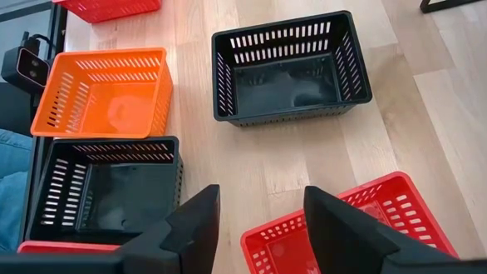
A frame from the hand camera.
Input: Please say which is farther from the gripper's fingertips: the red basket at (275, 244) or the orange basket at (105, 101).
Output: The orange basket
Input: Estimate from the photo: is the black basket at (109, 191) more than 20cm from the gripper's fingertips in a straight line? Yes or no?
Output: Yes
